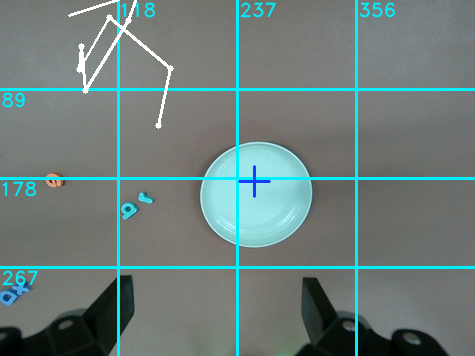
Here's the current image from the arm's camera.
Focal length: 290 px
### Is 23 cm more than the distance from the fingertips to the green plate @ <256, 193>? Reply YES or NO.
NO

